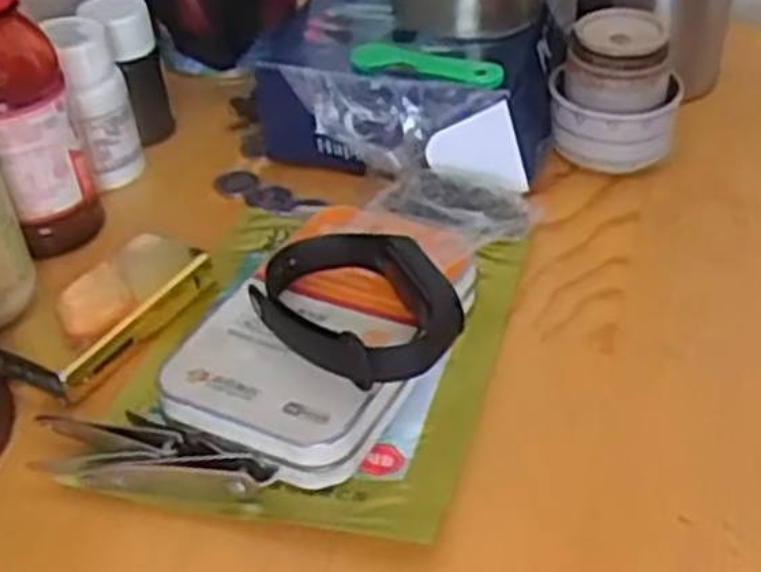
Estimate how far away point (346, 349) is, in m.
0.297
